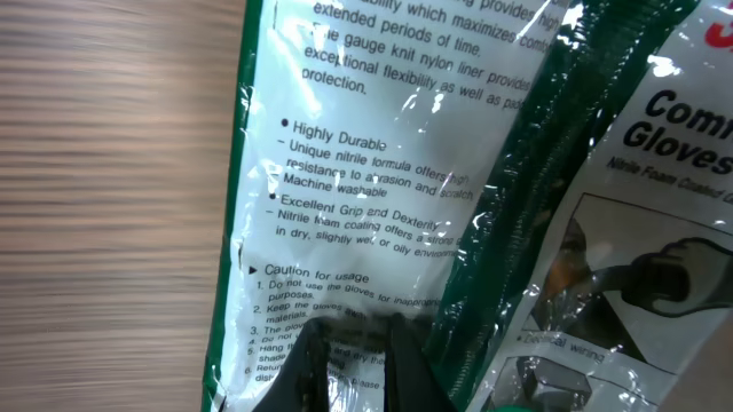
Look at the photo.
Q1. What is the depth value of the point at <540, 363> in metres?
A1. 0.104

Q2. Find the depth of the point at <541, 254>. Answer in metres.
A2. 0.092

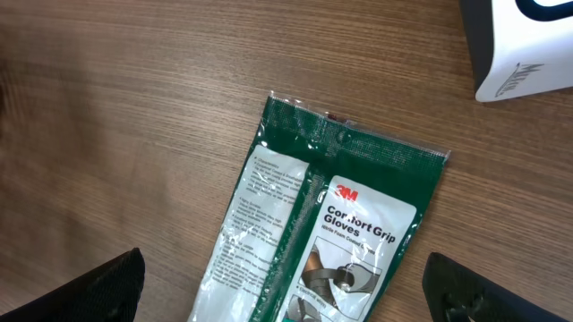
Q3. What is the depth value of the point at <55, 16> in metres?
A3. 0.329

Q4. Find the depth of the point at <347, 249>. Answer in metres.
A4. 0.203

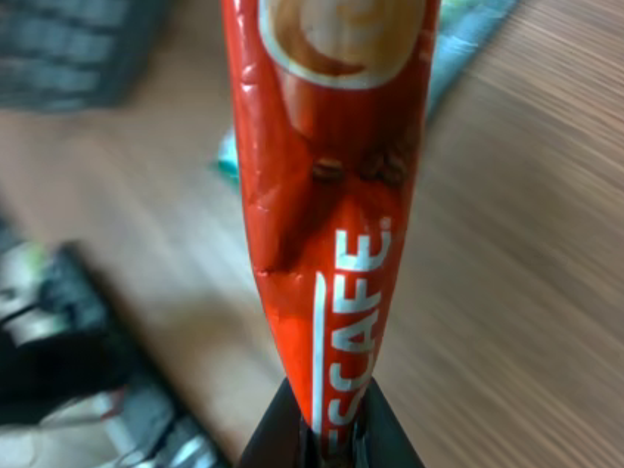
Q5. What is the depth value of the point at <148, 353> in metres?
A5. 0.459

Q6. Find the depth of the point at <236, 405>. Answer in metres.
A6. 0.402

